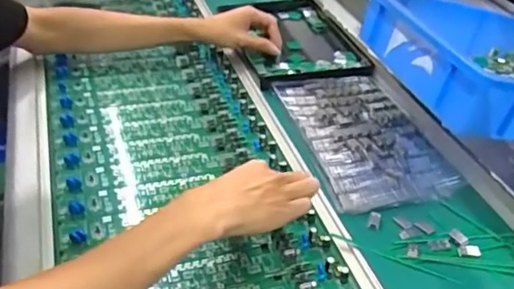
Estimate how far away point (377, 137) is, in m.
0.781
